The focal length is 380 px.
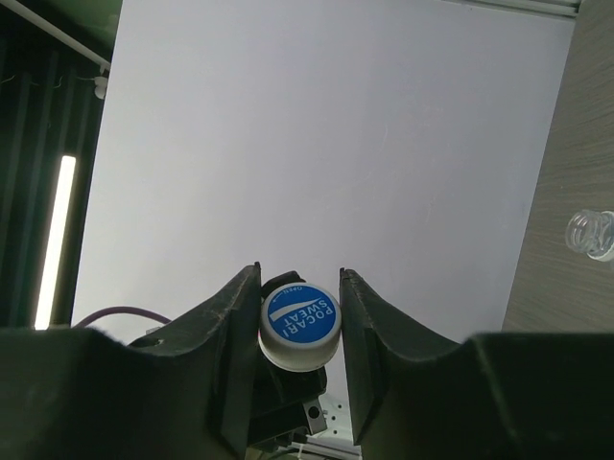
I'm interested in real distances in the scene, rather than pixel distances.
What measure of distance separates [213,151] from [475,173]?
22.32 inches

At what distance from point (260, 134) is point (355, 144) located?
20.8 centimetres

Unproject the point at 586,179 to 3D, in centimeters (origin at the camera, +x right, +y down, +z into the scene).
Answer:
(41.9, -7.5, 55.9)

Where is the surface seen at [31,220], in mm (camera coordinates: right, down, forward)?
(-1568, -49, 2101)

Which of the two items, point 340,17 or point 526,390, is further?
point 340,17

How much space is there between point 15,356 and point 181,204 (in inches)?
33.89

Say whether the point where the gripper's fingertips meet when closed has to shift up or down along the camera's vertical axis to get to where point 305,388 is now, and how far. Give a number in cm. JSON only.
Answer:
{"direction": "down", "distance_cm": 6.5}

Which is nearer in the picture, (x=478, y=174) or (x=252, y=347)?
(x=252, y=347)

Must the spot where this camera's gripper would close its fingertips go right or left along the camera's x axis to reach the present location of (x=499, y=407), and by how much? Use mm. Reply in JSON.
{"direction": "right", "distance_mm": 19}

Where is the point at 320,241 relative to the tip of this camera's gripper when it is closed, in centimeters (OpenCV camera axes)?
(3.0, 0.7, 67.6)

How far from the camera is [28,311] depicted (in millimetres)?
2142

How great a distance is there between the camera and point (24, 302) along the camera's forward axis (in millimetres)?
2132

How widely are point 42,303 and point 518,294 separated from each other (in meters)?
2.452

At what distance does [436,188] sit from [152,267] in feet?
2.174

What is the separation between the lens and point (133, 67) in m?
0.840

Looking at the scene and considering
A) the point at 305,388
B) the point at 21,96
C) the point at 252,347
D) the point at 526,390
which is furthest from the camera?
the point at 21,96

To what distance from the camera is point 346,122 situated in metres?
0.804

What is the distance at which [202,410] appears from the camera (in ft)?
0.205

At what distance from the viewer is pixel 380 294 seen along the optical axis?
821mm

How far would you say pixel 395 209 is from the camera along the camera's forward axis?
31.72 inches

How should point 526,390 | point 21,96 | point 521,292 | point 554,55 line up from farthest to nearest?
1. point 21,96
2. point 554,55
3. point 521,292
4. point 526,390

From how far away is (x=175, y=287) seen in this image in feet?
2.836

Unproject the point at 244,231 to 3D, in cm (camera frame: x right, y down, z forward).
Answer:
(-14.3, 0.4, 84.0)

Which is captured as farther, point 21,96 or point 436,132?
point 21,96

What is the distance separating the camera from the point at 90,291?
0.885 m

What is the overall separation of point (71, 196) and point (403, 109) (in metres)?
2.163

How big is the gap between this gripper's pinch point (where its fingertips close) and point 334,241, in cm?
67.6
